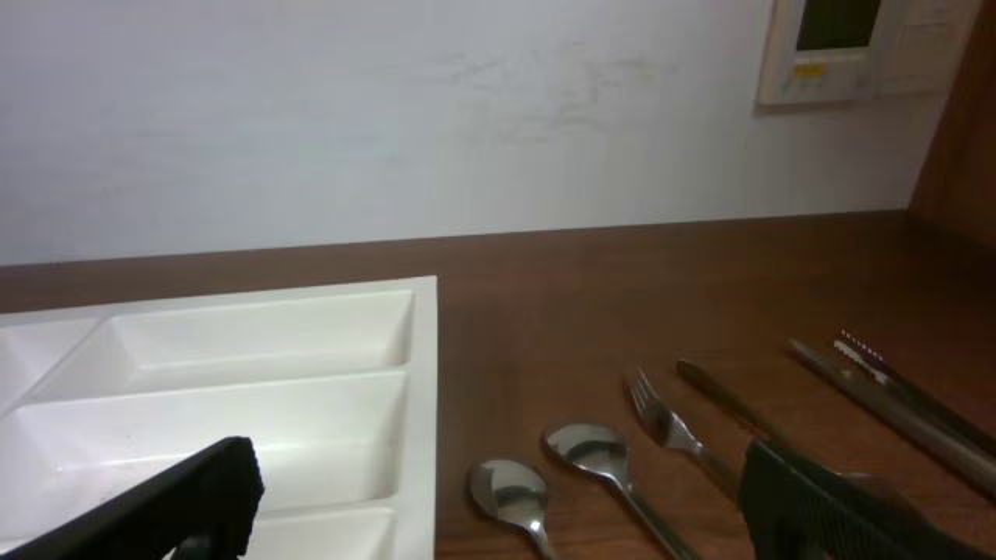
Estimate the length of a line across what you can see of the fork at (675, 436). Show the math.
Actual size ≈ 10.1 cm
Edge pixels: (630, 386), (736, 503)
Apparent size = √((736 - 630)² + (503 - 386)²) = 158 px
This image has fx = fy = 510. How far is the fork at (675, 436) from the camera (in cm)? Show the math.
Distance = focal length · actual size / apparent size = 510 · 10.1 / 158 = 32.6 cm
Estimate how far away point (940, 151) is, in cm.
58.4
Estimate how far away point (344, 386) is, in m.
0.319
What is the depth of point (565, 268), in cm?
53.9
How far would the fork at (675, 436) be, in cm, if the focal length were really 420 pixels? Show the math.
Distance = focal length · actual size / apparent size = 420 · 10.1 / 158 = 26.8 cm
